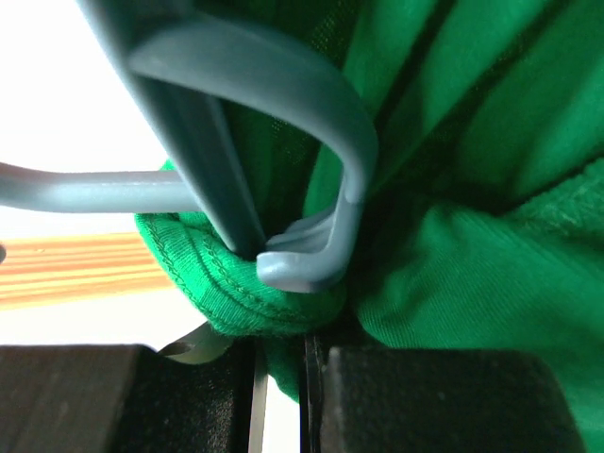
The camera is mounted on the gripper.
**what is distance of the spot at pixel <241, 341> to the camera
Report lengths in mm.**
78 mm

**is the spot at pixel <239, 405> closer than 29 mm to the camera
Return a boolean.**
false

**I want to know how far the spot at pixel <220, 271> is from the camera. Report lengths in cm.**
8.9 cm

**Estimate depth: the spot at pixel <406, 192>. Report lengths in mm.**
101 mm

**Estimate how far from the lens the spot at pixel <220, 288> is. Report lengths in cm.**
8.7 cm

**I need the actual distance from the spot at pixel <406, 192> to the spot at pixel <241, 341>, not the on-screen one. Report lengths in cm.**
5.8 cm

